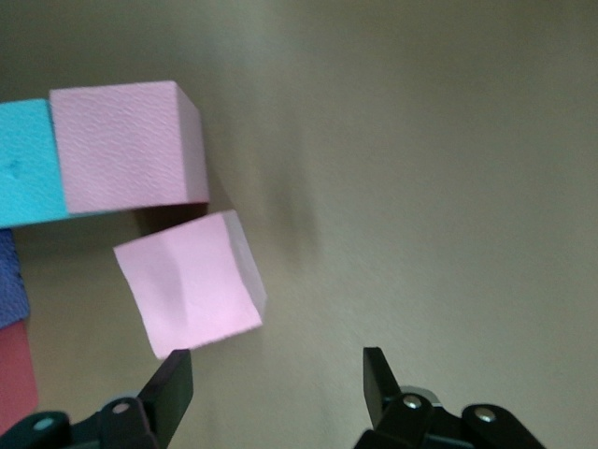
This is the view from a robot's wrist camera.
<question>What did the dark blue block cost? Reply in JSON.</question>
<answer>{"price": null, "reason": "can't tell from the photo"}</answer>
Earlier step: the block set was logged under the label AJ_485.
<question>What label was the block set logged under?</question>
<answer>The block set was logged under the label AJ_485.</answer>
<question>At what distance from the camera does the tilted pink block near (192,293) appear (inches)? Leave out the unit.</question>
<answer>7.3</answer>
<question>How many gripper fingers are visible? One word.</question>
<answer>Two</answer>
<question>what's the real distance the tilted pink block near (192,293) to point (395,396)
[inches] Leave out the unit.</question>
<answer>4.5</answer>
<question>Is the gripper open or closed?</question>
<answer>The gripper is open.</answer>
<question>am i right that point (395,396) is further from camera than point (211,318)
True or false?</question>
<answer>false</answer>
